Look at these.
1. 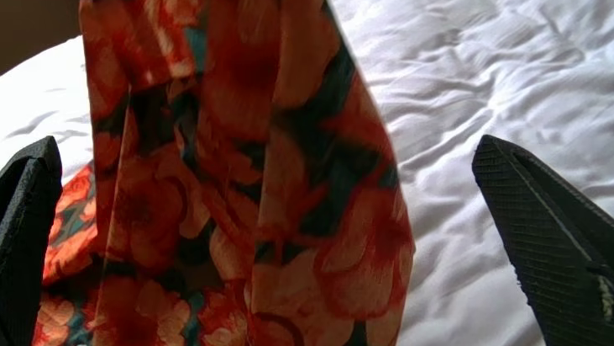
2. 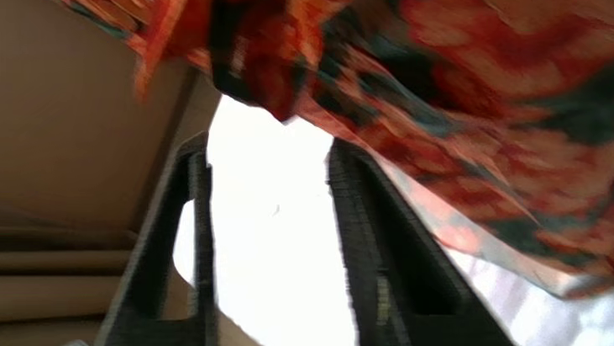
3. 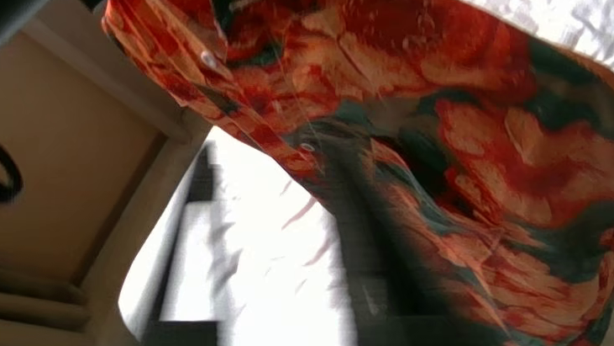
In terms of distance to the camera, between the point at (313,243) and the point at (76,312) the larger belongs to the point at (76,312).
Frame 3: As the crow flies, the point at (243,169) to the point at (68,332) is 105.5cm.
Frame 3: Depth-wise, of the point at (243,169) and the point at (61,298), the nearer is the point at (243,169).
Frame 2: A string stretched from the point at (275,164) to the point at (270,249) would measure 14.4cm.
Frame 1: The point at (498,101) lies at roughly 60.0cm from the camera.
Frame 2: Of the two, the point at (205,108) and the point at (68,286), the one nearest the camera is the point at (68,286).
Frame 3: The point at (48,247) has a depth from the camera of 166.4cm.
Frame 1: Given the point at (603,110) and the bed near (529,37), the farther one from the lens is the bed near (529,37).
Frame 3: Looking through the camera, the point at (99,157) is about 178.3cm away.
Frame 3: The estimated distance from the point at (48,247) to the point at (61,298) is 17.5cm.
